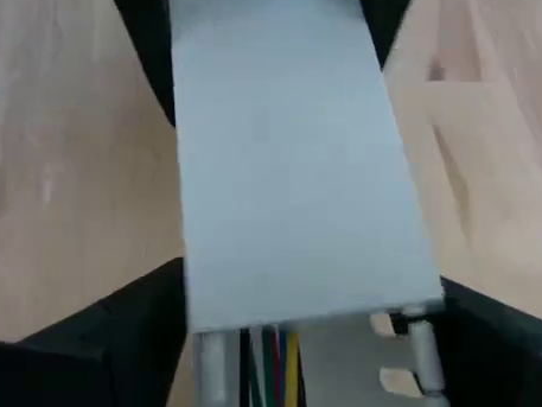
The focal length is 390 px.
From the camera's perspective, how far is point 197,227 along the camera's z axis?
0.082 meters

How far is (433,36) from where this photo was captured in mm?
198

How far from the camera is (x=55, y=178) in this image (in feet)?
0.447

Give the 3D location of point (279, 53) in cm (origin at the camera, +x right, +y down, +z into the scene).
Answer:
(0.2, -3.8, 9.7)

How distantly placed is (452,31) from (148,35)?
166 millimetres

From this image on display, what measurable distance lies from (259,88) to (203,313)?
0.177 ft

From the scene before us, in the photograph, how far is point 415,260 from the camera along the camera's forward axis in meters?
0.078

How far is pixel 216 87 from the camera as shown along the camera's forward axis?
0.094 metres

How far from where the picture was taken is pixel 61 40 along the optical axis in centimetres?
16.0

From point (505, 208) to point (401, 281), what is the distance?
0.384 feet

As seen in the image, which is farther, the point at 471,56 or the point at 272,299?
the point at 471,56

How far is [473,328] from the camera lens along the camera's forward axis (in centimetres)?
6.9

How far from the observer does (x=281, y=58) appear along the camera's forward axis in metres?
0.097

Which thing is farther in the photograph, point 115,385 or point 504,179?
point 504,179

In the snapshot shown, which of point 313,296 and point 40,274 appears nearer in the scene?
point 313,296

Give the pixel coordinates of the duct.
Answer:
(269, 355)

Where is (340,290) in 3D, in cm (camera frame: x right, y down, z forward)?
(1.4, 1.7, 7.7)
